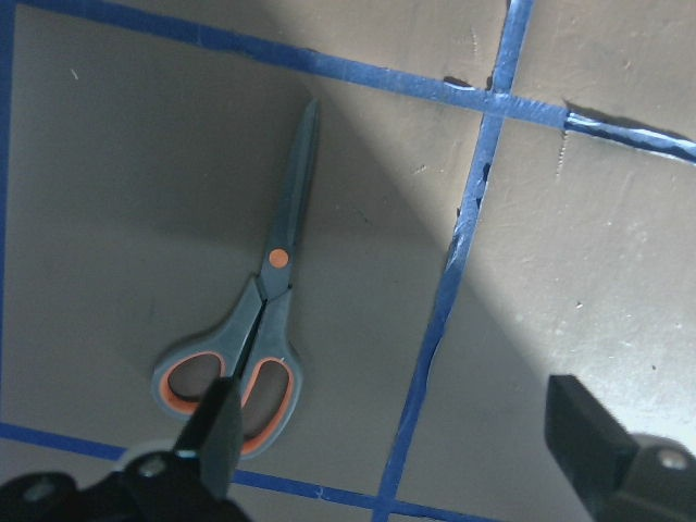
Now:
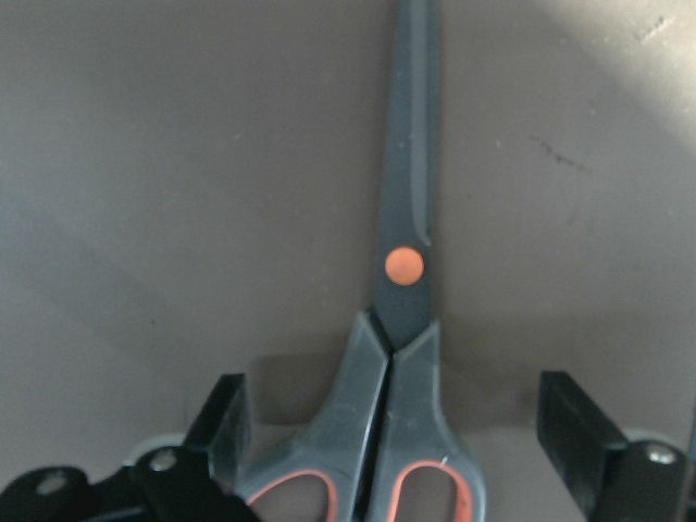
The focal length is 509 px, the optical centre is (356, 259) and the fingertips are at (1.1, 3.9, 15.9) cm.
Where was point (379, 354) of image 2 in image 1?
[258, 300]
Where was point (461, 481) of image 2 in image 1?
[290, 371]
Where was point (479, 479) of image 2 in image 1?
[298, 372]
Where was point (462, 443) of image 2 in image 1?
[295, 354]
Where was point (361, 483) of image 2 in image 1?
[239, 363]
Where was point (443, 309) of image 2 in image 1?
[296, 284]
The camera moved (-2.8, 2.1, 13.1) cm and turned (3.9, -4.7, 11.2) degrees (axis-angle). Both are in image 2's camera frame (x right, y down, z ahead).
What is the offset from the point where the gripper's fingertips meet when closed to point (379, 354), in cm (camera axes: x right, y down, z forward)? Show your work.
Same point in image 1: (258, 300)
Lens distortion: small
With the camera's turn undone = (258, 300) rotated by (-3.9, 4.7, -11.2) degrees = (313, 348)
Parallax in x = 313 - 379 = -66 px
Pixels from centre = 313 - 356 = -43 px
Depth = (focal length * move right - pixels from centre * move ahead) / parallax = (509 * (-2.8) - (-43) * 13.1) / (-66) = (-1425.2 - (-563.3)) / (-66) = -861.9 / (-66) = 13.1 cm
Right of the camera = (x - centre x) * depth / focal length = (379 - 356) * 13.1 / 509 = 0.6 cm
Down from the camera = (y - centre y) * depth / focal length = (354 - 259) * 13.1 / 509 = 2.4 cm
From the fingertips = (right, down, depth) - fingertips = (0.6, 2.4, 13.1) - (1.1, 3.9, 15.9) = (-0.5, -1.5, -2.8) cm
Between the fingers? no
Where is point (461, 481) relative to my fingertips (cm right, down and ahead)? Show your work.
Same point in image 1: (290, 371)
Lens distortion: small
With the camera's turn undone = (290, 371) rotated by (-3.9, 4.7, -11.2) degrees = (358, 414)
Parallax in x = 358 - 461 = -103 px
Pixels from centre = 358 - 356 = 2 px
Depth = (focal length * move right - pixels from centre * move ahead) / parallax = (509 * (-2.8) - 2 * 13.1) / (-103) = (-1425.2 - 26.2) / (-103) = -1451.4 / (-103) = 14.1 cm
Right of the camera = (x - centre x) * depth / focal length = (461 - 356) * 14.1 / 509 = 2.9 cm
Down from the camera = (y - centre y) * depth / focal length = (481 - 259) * 14.1 / 509 = 6.1 cm
From the fingertips = (right, down, depth) - fingertips = (2.9, 6.1, 14.1) - (1.1, 3.9, 15.9) = (1.8, 2.2, -1.8) cm
Between the fingers? no
